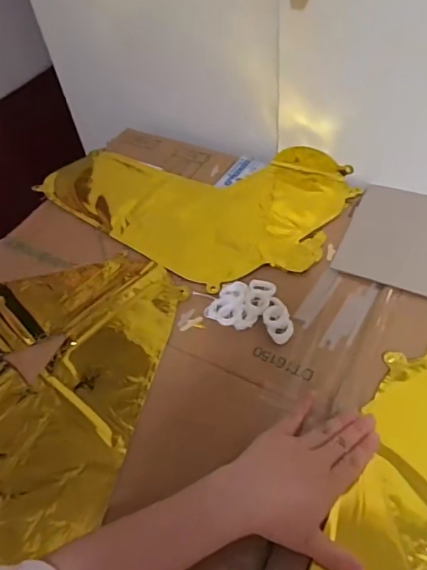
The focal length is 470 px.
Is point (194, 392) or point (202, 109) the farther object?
point (202, 109)

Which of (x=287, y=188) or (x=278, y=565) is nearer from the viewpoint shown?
(x=278, y=565)

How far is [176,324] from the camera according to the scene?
520 millimetres

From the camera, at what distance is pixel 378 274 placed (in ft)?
2.173

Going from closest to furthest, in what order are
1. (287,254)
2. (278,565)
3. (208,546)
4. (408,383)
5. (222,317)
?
(208,546)
(278,565)
(408,383)
(222,317)
(287,254)

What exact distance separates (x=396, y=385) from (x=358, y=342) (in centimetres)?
5.7

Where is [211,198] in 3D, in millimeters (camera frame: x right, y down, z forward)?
(-3, -119, 652)

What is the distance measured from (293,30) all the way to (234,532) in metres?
0.522

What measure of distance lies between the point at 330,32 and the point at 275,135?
0.492 feet

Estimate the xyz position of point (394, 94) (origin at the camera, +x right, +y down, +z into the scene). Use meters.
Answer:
(0.217, -0.228, 0.570)

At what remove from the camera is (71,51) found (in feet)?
2.848

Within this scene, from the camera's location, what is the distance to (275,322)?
1.641ft

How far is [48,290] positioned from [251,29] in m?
0.417

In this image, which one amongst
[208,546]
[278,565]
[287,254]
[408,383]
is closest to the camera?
[208,546]

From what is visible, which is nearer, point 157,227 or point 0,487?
point 0,487

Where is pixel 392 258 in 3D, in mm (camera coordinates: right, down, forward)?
(246, -36, 653)

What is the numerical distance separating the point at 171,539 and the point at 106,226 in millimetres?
411

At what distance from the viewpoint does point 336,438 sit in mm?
416

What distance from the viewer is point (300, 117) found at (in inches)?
24.65

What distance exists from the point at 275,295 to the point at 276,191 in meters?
0.190

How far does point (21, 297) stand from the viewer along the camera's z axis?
57.4 centimetres

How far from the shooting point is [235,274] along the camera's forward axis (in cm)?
55.5

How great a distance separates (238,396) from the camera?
46.4cm
